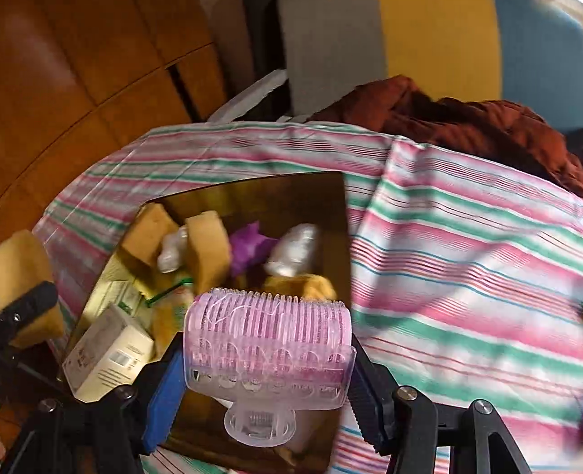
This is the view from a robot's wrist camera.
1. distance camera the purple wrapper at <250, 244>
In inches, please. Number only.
11.1
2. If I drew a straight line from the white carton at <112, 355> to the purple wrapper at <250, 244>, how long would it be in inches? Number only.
6.9
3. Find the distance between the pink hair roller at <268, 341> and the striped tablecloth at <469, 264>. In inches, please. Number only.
9.3
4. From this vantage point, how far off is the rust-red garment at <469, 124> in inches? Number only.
16.7
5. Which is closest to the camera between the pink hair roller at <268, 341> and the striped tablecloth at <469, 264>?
pink hair roller
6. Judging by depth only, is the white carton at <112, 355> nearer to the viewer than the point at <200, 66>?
Yep
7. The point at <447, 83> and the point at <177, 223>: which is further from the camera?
point at <447, 83>
